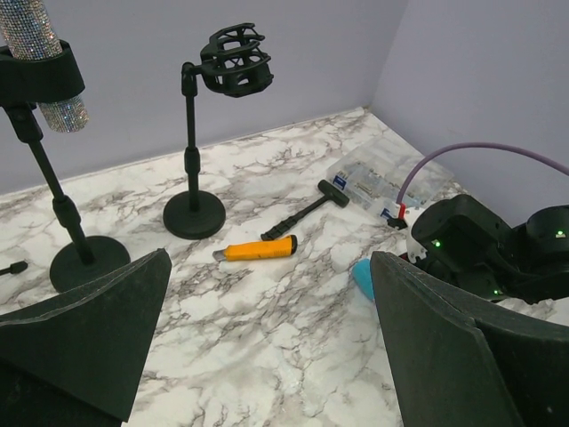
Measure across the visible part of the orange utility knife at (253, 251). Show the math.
Actual size ~ 13.9 cm
Edges: (216, 258), (297, 244)
Size in pixels = sqrt((297 - 216)**2 + (258 - 244)**2) = 82 px
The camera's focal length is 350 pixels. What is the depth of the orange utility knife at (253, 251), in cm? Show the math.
Depth = focal length * actual size / size in pixels = 350 * 13.9 / 82 = 59.3 cm
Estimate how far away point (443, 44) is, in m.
0.787
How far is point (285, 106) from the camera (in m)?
0.838
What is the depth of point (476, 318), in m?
0.077
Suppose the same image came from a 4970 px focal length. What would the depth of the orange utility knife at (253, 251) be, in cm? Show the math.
Depth = focal length * actual size / size in pixels = 4970 * 13.9 / 82 = 842.5 cm
